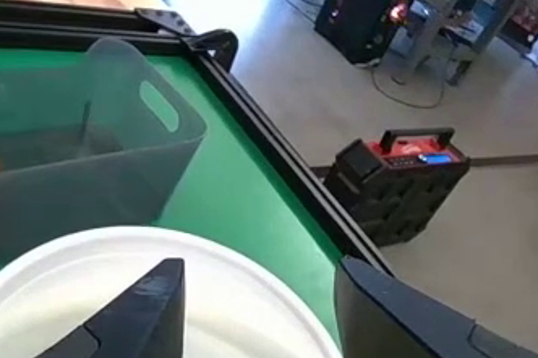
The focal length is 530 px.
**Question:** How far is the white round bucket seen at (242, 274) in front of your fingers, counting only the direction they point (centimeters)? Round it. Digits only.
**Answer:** 12

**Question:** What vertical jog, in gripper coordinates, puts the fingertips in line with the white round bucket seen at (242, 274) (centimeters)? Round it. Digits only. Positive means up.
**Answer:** -6

